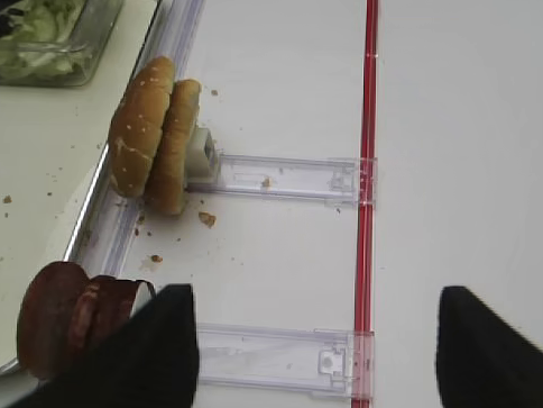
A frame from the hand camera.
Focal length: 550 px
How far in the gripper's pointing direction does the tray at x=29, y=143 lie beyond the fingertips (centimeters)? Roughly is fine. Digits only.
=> 30
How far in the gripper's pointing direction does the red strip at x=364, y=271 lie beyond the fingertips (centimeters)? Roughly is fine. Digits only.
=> 21
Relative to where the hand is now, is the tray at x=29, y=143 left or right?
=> left
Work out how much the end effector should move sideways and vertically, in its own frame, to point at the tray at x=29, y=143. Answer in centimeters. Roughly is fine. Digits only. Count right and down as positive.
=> [-21, 6]
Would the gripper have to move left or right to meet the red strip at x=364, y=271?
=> right
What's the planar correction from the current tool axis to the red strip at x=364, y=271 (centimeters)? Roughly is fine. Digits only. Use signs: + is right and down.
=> [3, 12]
